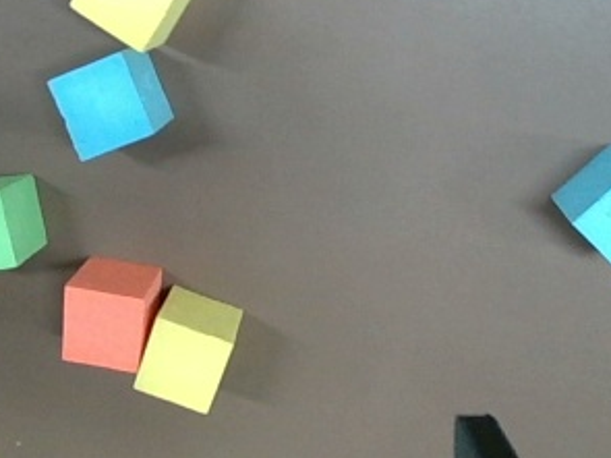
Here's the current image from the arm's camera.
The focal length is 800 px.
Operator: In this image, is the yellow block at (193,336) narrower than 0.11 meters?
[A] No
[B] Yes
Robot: [B]
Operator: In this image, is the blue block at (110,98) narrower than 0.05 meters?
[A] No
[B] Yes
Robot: [A]
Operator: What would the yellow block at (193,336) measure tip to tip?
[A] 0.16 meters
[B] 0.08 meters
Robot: [B]
